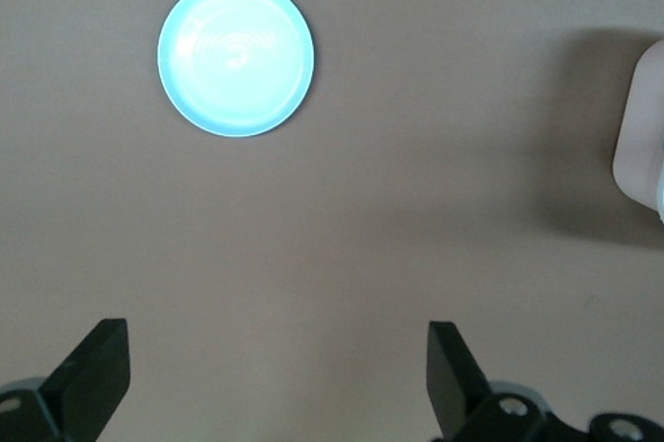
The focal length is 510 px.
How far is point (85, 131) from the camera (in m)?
0.64
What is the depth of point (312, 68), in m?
0.61
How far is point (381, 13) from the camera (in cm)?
60.1
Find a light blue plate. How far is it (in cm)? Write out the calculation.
Position in the image: (236, 47)
Opposite edges: (158, 57), (312, 57)
Size in pixels = 312 - 158 = 154 px
Real size ≈ 18.3 cm
Depth = focal length · real size / size in pixels = 510 · 18.3 / 154 = 60.6 cm
